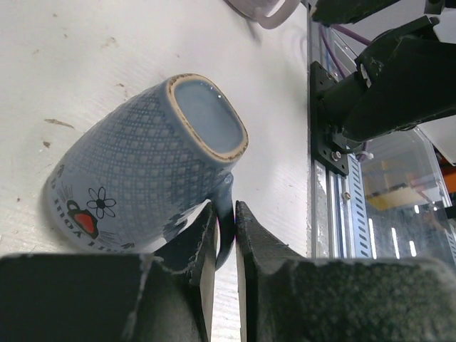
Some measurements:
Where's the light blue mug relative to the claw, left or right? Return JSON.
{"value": "left"}
